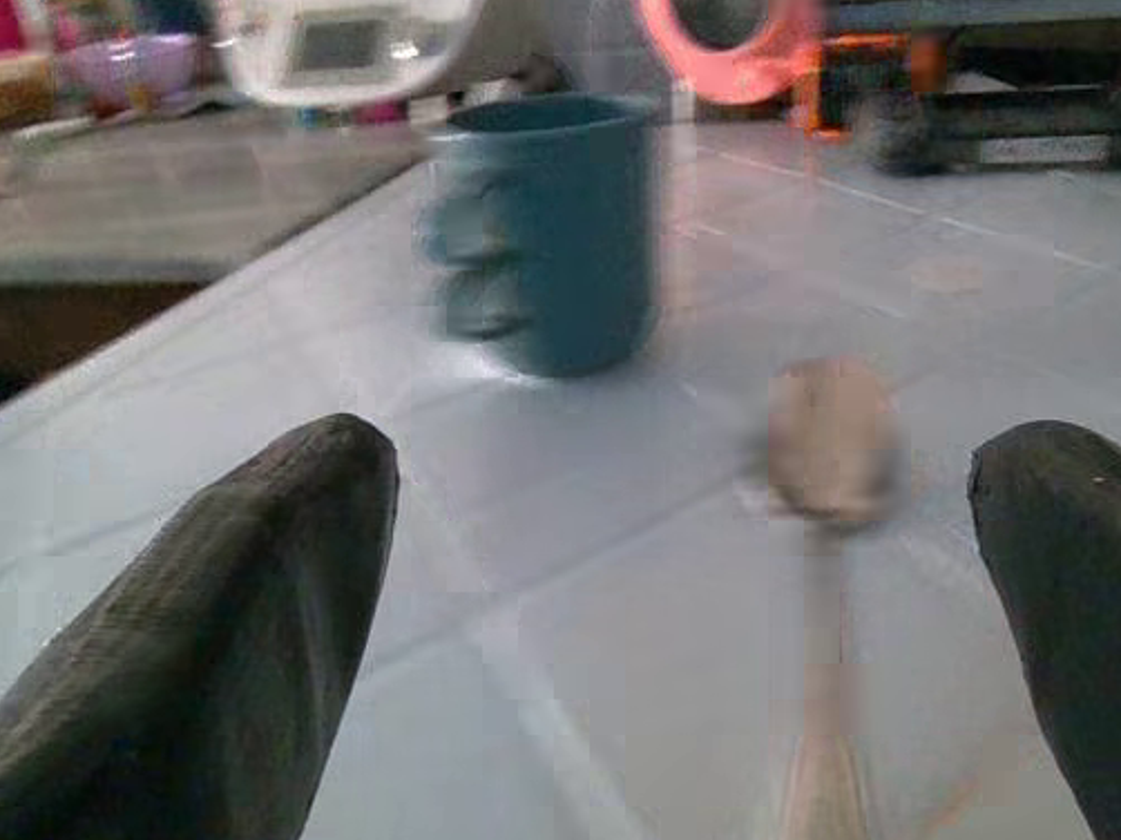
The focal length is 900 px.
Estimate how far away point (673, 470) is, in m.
0.27
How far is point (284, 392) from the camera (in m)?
0.34
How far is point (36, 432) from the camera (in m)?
0.33
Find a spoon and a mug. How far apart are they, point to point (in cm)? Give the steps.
Spoon: at (827, 461), depth ≈ 24.9 cm
Mug: at (545, 226), depth ≈ 28.9 cm
Offset in the image plane ≈ 10.9 cm
Depth offset = 28.9 - 24.9 = 4.0 cm
Distance = √(offset in the image plane² + depth offset²) = √(10.9² + 4.0²) = 11.6 cm
